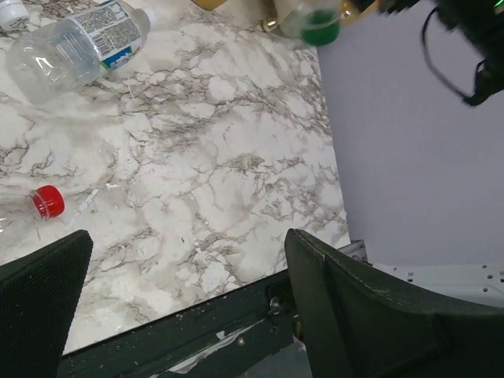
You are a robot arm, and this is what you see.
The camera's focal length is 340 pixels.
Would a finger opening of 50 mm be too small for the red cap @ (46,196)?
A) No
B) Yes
A)
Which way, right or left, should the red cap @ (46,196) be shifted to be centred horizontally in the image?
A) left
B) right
B)
